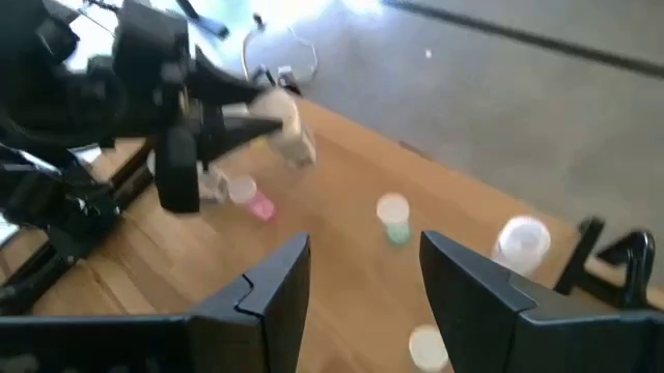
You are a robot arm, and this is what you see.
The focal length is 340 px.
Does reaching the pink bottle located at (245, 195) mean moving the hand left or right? left
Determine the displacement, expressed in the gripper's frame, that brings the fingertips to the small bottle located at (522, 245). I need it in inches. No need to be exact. 5 in right, 3 in down and 5 in forward
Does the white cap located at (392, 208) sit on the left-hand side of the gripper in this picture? nope
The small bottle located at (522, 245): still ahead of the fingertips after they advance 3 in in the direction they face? yep
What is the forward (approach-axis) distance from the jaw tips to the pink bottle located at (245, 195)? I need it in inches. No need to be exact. approx. 8 in
